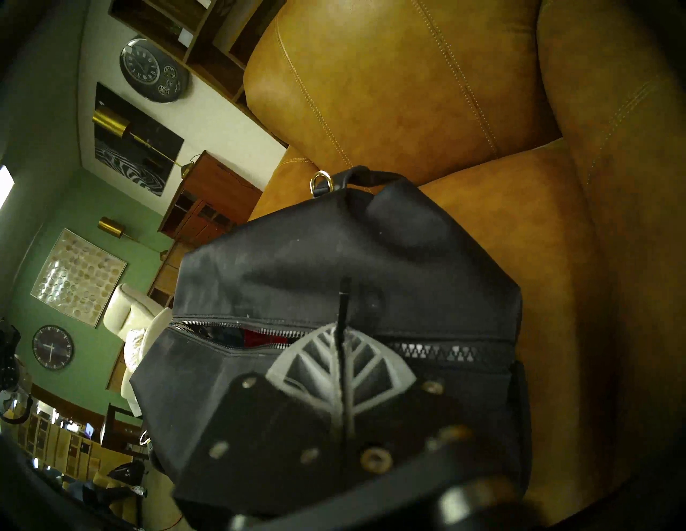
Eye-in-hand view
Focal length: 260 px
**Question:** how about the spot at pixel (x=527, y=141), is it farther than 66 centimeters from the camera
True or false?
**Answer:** false

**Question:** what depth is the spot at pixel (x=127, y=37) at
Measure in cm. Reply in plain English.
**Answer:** I'd estimate 134.7 centimeters.

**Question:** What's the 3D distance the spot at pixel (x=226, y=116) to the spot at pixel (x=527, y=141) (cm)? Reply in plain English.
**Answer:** approx 218.0 centimeters

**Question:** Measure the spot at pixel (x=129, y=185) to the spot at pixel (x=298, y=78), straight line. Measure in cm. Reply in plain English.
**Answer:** Close to 401.3 centimeters.

